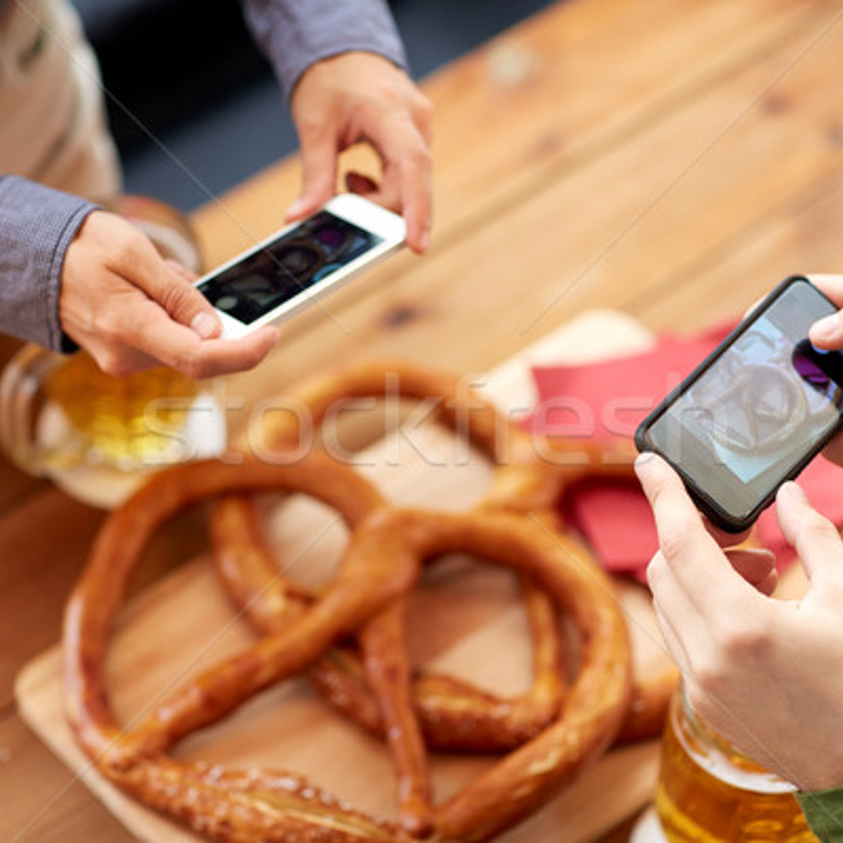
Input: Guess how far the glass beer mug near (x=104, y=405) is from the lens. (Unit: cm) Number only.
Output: 102.3
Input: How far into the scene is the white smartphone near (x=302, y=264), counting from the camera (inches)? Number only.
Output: 37.4
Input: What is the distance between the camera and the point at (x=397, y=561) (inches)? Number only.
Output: 37.6
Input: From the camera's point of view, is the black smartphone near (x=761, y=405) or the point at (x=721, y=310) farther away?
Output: point at (x=721, y=310)
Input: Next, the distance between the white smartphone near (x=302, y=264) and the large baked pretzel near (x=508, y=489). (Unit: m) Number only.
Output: 0.162
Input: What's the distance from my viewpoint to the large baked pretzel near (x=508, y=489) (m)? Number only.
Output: 0.998
